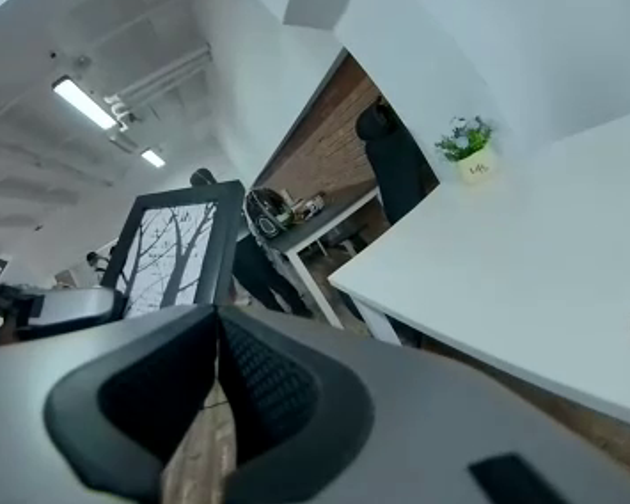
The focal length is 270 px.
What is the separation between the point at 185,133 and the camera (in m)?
4.426

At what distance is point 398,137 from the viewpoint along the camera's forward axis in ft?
3.631

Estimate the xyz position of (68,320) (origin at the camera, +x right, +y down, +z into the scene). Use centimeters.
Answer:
(-15.7, 5.9, 13.5)

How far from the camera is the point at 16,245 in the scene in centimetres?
331.4

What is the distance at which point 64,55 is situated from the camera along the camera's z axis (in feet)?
4.198

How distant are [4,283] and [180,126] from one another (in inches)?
192.51

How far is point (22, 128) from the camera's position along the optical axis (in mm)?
1731

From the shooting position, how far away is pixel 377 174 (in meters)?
1.460

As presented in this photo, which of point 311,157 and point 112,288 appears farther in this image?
point 311,157

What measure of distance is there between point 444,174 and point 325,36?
2.628 ft

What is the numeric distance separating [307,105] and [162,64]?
2196mm

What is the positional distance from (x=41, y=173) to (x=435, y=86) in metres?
5.198

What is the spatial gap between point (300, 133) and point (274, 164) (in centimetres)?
125.0

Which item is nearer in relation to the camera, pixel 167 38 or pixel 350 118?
pixel 350 118

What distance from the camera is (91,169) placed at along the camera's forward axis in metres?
3.835

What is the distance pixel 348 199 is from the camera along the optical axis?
5.819 ft

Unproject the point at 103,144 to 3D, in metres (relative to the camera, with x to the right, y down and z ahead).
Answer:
(-3.577, -1.719, 3.386)

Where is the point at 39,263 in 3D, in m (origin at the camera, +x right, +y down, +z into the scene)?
(-5.204, 0.631, 3.590)

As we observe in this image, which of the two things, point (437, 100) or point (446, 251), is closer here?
point (446, 251)

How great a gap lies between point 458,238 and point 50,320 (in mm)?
660

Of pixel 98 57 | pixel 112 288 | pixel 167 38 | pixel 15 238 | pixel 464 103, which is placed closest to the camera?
pixel 112 288

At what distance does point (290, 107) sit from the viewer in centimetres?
179.3

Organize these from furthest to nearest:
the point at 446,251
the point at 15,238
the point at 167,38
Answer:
the point at 15,238, the point at 167,38, the point at 446,251
